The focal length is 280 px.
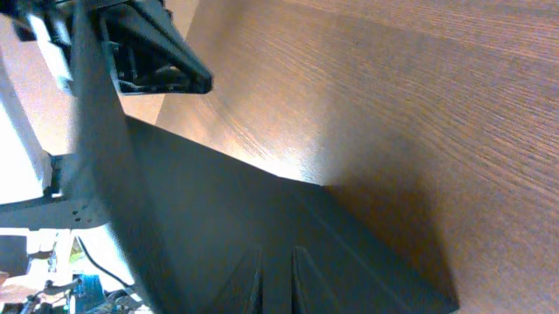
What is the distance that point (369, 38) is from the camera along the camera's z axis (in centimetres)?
37.9

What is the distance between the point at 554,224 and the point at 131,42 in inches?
13.49

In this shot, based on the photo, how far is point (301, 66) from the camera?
1.545 ft

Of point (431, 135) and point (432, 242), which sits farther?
point (431, 135)

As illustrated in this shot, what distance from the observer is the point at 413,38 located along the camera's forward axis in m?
0.333

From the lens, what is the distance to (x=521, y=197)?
23.5cm

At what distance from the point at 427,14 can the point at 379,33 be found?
0.196ft

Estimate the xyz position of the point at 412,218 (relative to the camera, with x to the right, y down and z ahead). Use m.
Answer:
(0.143, 0.066, 0.297)

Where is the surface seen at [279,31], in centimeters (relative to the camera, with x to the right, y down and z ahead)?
(0.4, -23.5, 53.6)

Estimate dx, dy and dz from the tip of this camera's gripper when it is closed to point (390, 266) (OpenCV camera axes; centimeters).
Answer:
(11.0, 7.2, 17.8)

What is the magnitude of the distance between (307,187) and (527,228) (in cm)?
20.7

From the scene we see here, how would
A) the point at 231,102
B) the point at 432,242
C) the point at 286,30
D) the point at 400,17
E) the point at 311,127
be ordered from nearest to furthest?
1. the point at 432,242
2. the point at 400,17
3. the point at 311,127
4. the point at 286,30
5. the point at 231,102

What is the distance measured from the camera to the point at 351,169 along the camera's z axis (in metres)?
0.364

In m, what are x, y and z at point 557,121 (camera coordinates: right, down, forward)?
(0.227, -0.028, 0.228)

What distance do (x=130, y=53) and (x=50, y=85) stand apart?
0.762m

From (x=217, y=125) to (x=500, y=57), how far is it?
517 mm

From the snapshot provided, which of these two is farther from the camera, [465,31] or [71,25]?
[465,31]

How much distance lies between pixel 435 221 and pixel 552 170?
9.9 centimetres

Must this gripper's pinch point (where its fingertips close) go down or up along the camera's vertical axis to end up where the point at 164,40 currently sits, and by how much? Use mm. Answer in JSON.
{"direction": "up", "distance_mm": 116}

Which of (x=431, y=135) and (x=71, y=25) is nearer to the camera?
(x=71, y=25)

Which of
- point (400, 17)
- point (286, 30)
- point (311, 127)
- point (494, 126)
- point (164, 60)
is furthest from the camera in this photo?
point (286, 30)

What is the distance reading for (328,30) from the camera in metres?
0.439

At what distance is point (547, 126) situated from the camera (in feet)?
0.761

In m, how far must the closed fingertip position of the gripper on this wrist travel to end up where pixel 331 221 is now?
0.211

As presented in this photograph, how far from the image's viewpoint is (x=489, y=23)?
0.908ft

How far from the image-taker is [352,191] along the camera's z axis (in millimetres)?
357

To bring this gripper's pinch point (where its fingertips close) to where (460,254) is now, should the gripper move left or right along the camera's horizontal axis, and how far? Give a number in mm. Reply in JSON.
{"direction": "right", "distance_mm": 170}
